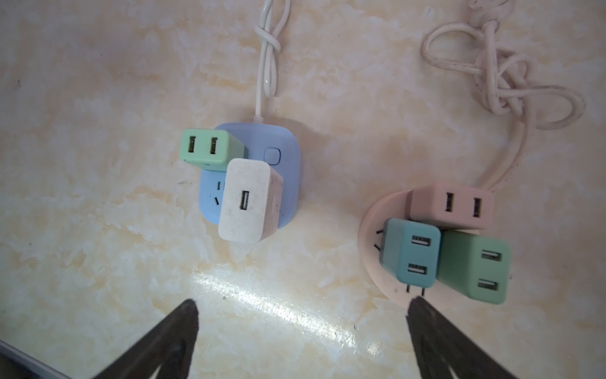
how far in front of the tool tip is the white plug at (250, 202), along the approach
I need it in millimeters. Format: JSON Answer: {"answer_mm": 68}
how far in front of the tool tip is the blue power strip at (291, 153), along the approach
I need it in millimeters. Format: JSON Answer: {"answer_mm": 134}
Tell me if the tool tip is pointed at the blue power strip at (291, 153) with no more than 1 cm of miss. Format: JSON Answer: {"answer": false}
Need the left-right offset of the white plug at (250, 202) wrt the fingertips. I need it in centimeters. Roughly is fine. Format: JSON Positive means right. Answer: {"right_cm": -3}
